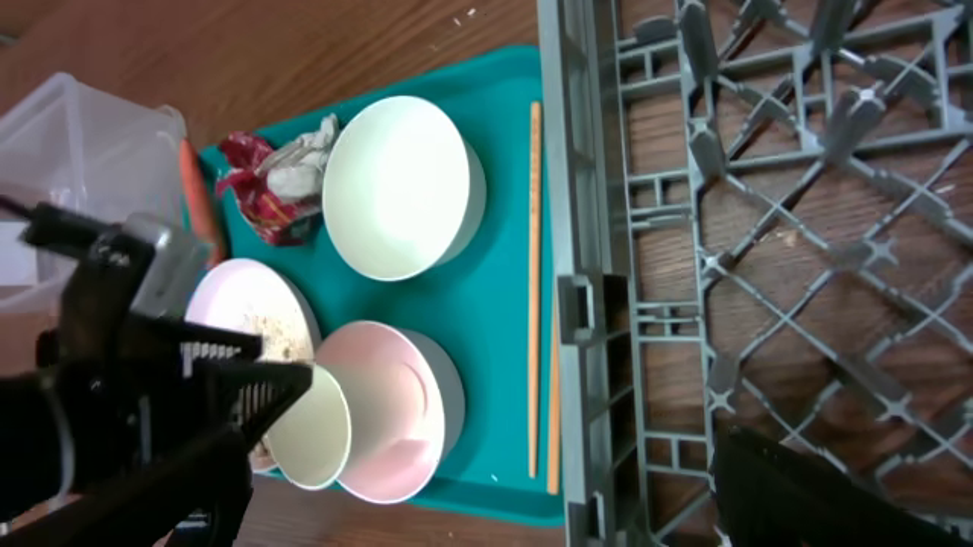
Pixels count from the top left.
the teal tray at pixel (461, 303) offset left or right of the gripper = 0.6 in left
the white bowl at pixel (403, 173) sideways correction = 2.3 in left
the teal tray forward separation from the fingertips along the gripper's axis = 9.3 in
